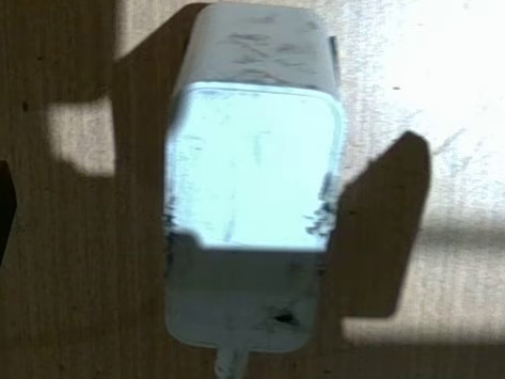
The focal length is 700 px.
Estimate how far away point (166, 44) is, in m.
0.175
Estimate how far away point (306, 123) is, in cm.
12.0
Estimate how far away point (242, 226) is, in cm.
12.6
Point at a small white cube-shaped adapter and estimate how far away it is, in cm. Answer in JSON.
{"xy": [254, 132], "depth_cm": 12.1}
